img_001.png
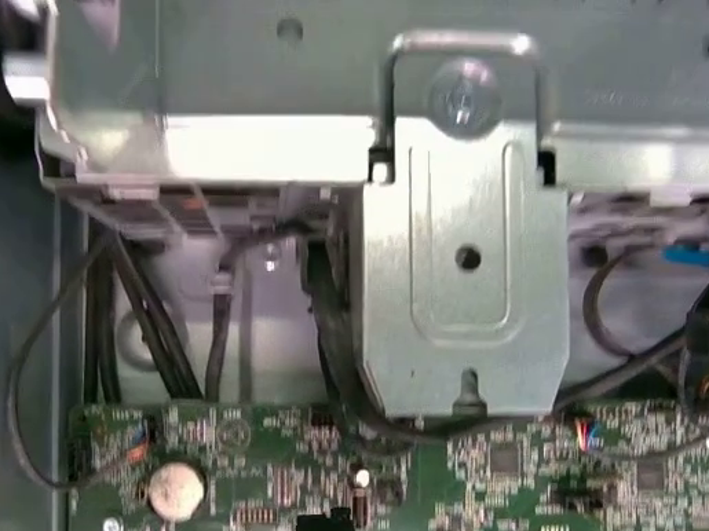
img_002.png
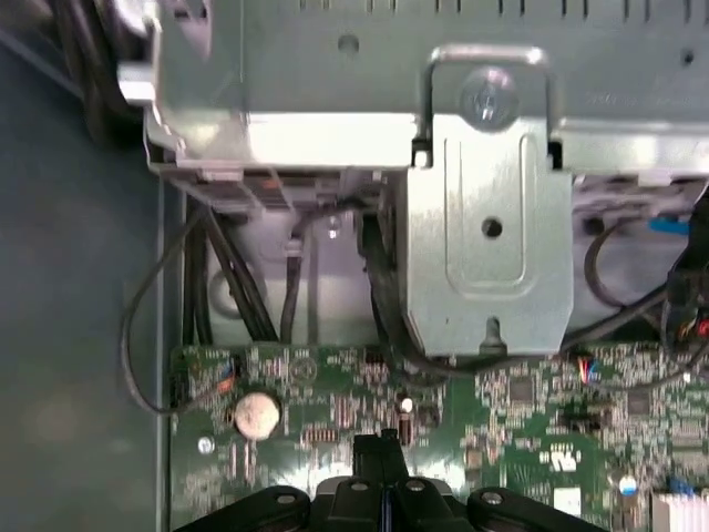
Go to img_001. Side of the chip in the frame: right.
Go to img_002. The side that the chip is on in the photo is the right.
